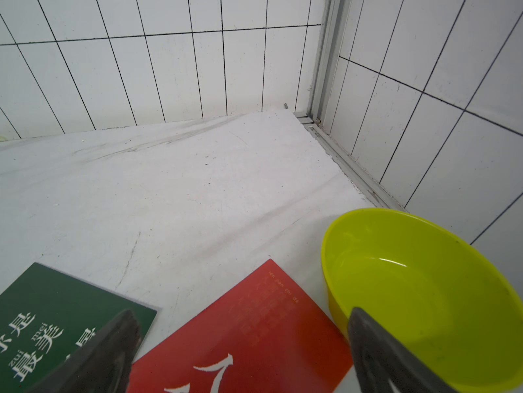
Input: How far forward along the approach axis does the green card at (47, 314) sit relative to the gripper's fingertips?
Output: 56 mm.
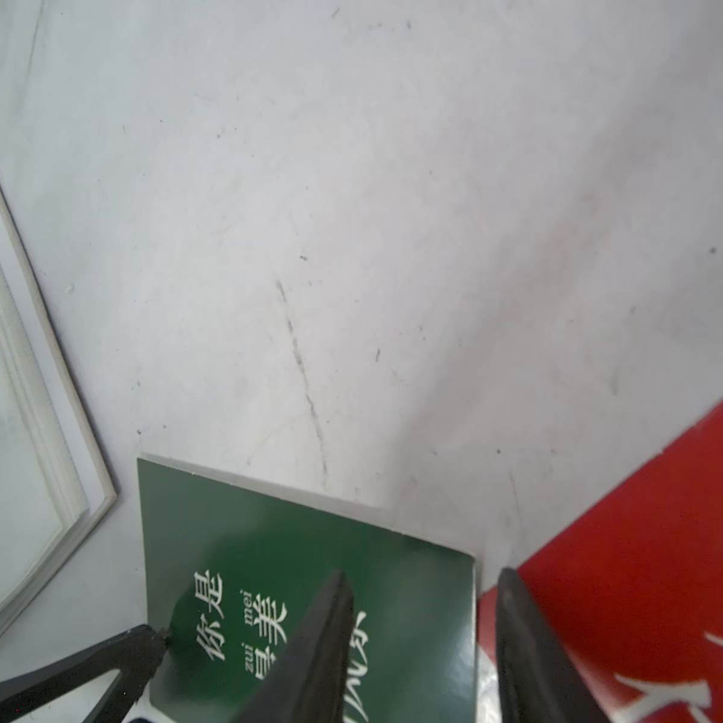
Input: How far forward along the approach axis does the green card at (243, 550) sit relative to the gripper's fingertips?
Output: 34 mm.
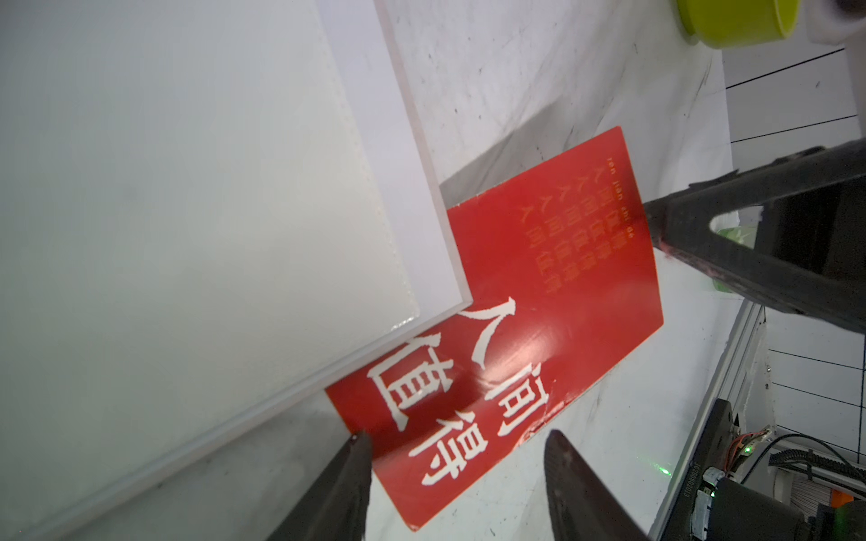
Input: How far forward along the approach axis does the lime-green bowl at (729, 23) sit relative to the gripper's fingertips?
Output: 187 mm.
